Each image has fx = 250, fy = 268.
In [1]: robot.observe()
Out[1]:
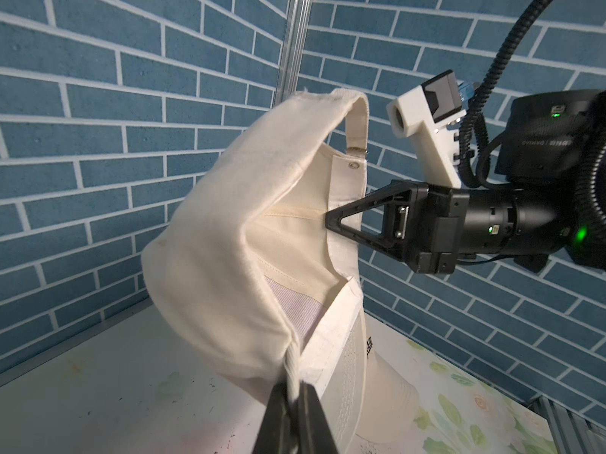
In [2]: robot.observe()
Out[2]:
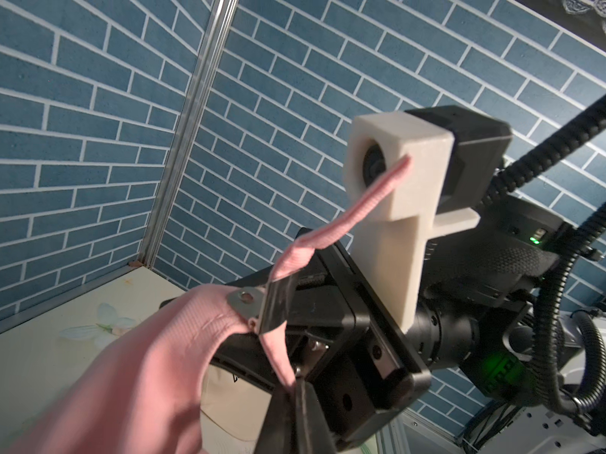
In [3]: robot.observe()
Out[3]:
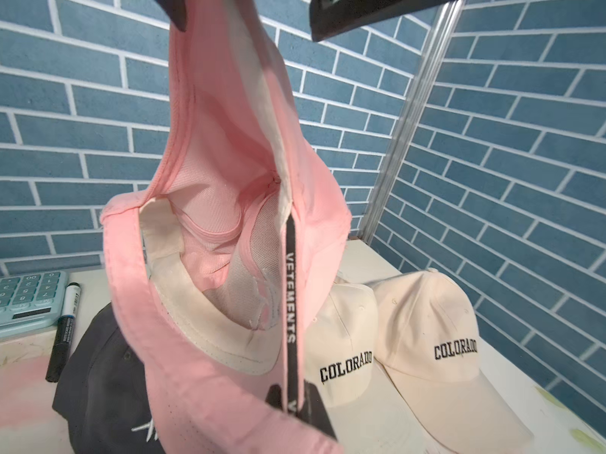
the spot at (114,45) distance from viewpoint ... 32.7 cm
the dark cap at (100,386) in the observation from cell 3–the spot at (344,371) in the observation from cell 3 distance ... 23.8 cm
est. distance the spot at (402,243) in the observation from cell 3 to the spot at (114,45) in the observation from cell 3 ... 67.0 cm
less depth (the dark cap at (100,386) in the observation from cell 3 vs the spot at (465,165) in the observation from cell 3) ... the dark cap at (100,386) in the observation from cell 3
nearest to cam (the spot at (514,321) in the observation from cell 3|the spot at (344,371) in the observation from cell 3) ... the spot at (344,371) in the observation from cell 3
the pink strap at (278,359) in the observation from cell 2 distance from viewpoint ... 8.6 cm
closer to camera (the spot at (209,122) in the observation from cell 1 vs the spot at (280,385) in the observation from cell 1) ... the spot at (280,385) in the observation from cell 1
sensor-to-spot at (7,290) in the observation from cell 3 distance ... 30.5 cm
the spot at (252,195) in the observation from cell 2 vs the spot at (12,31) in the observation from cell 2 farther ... the spot at (252,195) in the observation from cell 2
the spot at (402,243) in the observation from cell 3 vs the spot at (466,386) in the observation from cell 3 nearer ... the spot at (466,386) in the observation from cell 3
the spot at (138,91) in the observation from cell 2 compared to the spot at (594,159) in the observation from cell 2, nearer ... the spot at (138,91) in the observation from cell 2
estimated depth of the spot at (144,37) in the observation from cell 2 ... 43.3 cm
